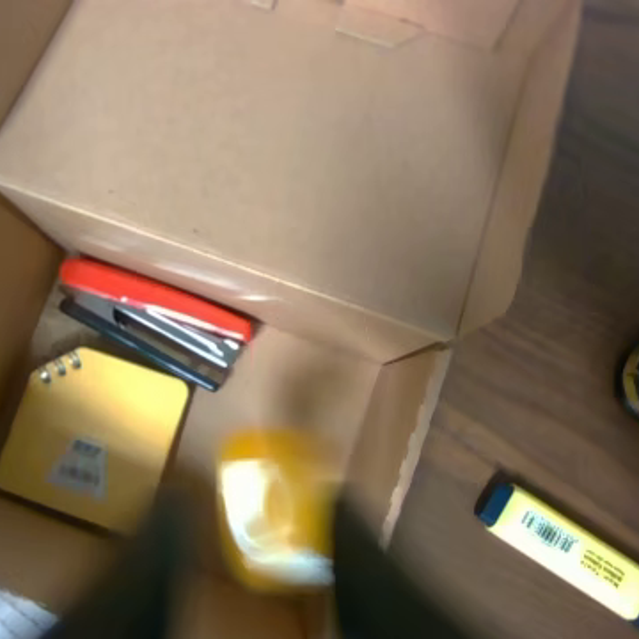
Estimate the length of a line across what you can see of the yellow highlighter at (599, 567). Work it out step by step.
Real span ≈ 2.4 cm
Opposite edges: (584, 591), (611, 549)
Span in pixels = √((611 − 584)² + (591 − 549)²) = 50 px
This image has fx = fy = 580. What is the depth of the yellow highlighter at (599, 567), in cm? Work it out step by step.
Depth = focal length × real span / span in pixels = 580 × 2.4 / 50 = 27.8 cm
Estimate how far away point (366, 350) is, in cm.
28.0
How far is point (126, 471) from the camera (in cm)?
28.6
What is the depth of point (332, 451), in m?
0.297
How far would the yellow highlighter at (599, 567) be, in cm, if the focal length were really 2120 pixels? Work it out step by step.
Depth = focal length × real span / span in pixels = 2120 × 2.4 / 50 = 101.8 cm
